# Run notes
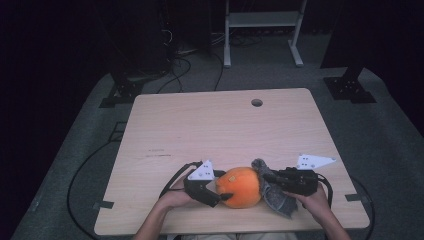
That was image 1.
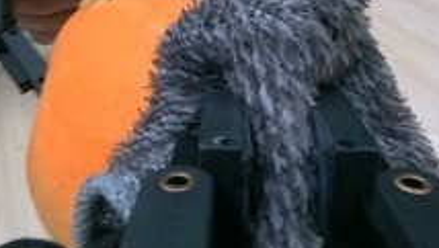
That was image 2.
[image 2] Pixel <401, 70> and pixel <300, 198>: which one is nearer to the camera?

pixel <300, 198>

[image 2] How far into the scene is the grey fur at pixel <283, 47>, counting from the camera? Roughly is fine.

about 8 cm

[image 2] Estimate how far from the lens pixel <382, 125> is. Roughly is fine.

about 10 cm

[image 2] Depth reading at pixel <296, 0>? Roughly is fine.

about 9 cm

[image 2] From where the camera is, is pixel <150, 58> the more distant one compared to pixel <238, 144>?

yes

